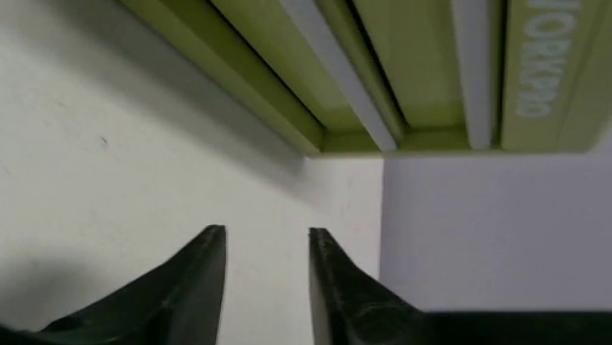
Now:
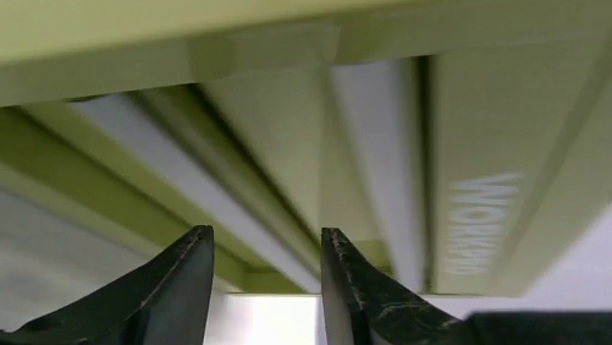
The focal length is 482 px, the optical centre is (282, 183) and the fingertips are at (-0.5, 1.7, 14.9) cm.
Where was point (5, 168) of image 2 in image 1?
out of view
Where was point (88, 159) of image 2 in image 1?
out of view
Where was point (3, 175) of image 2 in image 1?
[144, 5]
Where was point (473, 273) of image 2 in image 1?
[541, 115]
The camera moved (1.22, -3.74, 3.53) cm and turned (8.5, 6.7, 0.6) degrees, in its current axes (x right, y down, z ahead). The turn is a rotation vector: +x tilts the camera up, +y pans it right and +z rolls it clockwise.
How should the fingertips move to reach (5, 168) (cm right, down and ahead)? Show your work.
In image 1: out of view, so can't triangulate
Depth by eye ≈ 14.9 cm
Right of the camera = (x − centre x) × depth ÷ focal length = (5 − 282) × 14.9 ÷ 482 = -8.6 cm
Down from the camera = (y − centre y) × depth ÷ focal length = (168 − 183) × 14.9 ÷ 482 = -0.5 cm
From the fingertips = (right, down, depth) − fingertips = (-8.6, -0.5, 14.9) − (-0.5, 1.7, 14.9) = (-8.1, -2.2, 0.0) cm
If I closed now, would that point be between the fingertips? no
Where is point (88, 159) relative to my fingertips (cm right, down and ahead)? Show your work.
In image 1: out of view, so can't triangulate
Depth by eye ≈ 18.6 cm
Right of the camera = (x − centre x) × depth ÷ focal length = (88 − 282) × 18.6 ÷ 482 = -7.5 cm
Down from the camera = (y − centre y) × depth ÷ focal length = (159 − 183) × 18.6 ÷ 482 = -0.9 cm
From the fingertips = (right, down, depth) − fingertips = (-7.5, -0.9, 18.6) − (-0.5, 1.7, 14.9) = (-7.0, -2.6, 3.7) cm
If I closed now, would that point be between the fingertips? no
